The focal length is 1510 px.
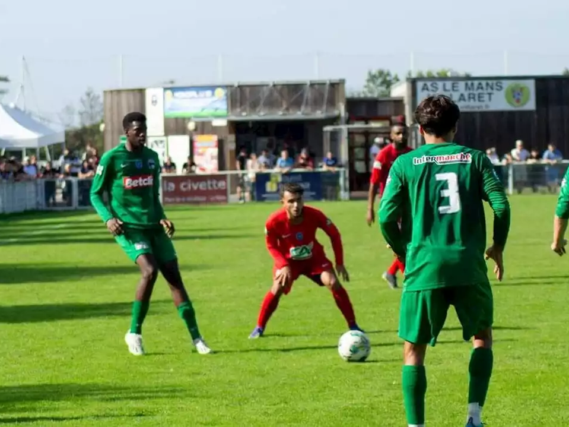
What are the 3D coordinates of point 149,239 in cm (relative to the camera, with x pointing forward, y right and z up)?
(1300, -116, -22)

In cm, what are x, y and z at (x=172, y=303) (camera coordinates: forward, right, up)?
(1804, -134, -107)

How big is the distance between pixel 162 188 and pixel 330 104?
12648 millimetres

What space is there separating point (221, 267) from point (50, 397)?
41.7 feet

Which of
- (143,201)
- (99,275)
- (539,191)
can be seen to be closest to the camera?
(143,201)

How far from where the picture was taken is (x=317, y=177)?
4899cm

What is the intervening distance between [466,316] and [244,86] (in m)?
53.3

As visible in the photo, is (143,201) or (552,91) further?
(552,91)

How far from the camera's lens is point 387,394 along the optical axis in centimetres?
1047

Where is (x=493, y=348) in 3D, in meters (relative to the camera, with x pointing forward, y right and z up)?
(12.78, 1.76, -1.14)

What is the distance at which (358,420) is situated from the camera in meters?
9.41

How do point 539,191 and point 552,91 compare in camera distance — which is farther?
point 552,91

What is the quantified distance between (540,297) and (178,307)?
18.6ft

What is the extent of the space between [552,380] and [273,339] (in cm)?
363

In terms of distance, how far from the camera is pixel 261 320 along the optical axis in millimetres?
14139

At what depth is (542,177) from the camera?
4957 centimetres

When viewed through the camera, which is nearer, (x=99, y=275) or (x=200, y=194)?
(x=99, y=275)

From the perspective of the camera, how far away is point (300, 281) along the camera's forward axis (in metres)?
20.8

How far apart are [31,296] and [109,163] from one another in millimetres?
6708

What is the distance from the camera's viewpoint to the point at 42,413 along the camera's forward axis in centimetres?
987

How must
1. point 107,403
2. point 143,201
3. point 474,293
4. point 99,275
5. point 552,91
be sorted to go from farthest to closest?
point 552,91
point 99,275
point 143,201
point 107,403
point 474,293

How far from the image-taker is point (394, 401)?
10137mm

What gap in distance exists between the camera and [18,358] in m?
13.0
